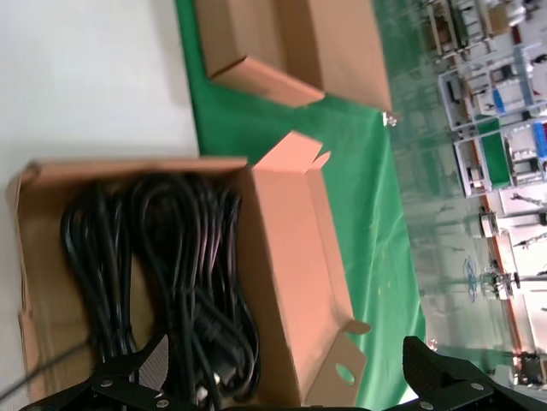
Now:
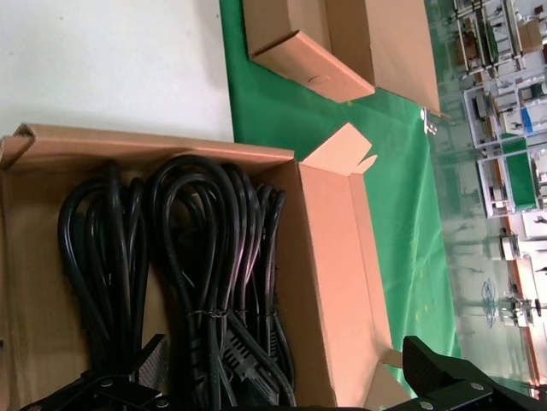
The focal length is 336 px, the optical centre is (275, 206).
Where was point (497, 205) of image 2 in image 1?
[475, 185]
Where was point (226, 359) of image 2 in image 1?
[196, 324]
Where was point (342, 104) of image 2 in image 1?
[298, 108]
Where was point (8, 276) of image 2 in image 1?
[27, 270]
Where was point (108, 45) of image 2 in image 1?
[86, 85]
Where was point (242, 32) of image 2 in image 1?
[200, 57]
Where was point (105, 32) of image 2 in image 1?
[84, 75]
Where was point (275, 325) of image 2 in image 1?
[239, 300]
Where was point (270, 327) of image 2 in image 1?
[234, 301]
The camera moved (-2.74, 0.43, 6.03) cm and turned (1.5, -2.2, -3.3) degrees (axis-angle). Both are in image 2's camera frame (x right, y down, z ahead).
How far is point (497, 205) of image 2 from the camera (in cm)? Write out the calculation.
Match in image 1: (475, 185)
Lens distortion: small
With the camera's turn undone = (475, 185) rotated by (-1.5, 2.2, 3.3) degrees = (493, 206)
Shift in x = 493 - 497 = -4 px, too small to triangulate
Estimated depth ≈ 501.4 cm
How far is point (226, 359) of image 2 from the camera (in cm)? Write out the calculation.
Match in image 1: (196, 324)
Lens distortion: small
With the camera's turn undone = (196, 324) rotated by (-1.5, 2.2, 3.3) degrees = (202, 329)
Shift in y = 329 - 359 = -30 px
Pixels from centre = 329 - 206 = 123 px
Depth = (focal length · move down - pixels from centre · move ahead) / shift = (336 · 0.43 - 123 · 6.03) / (-30) = (144.48 - 741.69) / (-30) = -597.21 / (-30) = 19.9 cm
